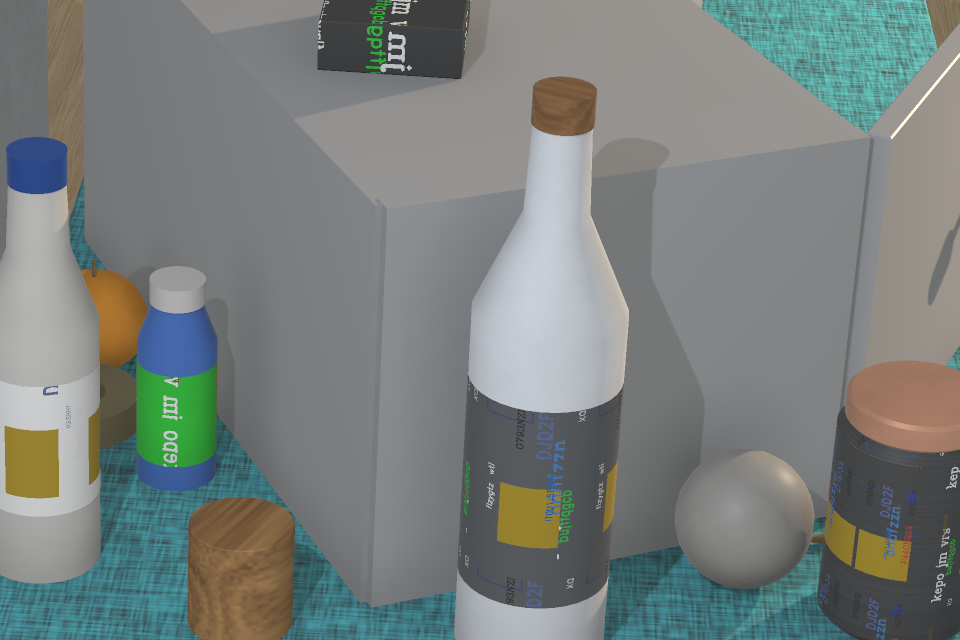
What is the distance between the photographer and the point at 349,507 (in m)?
1.66

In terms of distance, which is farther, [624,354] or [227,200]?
[227,200]

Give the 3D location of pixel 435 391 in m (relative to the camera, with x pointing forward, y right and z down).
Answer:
(1.620, -0.022, 0.036)

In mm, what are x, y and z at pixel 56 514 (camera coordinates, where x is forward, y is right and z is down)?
(1652, -215, 99)

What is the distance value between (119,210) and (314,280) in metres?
0.32

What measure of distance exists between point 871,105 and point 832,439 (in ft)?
1.89

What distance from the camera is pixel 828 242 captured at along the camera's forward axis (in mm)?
1684

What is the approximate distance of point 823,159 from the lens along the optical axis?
165.8 cm

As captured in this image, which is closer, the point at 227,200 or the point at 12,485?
the point at 12,485

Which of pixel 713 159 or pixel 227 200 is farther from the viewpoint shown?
pixel 227 200

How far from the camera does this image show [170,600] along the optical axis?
1661 millimetres

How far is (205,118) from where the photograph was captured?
5.827ft

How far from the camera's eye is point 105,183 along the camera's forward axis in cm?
196.6

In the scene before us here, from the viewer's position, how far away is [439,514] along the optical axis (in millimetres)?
1656

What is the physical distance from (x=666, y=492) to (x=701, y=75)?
0.22 meters

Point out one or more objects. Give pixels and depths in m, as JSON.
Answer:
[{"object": "ball", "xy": [744, 518], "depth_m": 1.654}]

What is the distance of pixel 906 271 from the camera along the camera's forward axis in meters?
1.77

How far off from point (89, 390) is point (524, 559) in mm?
238
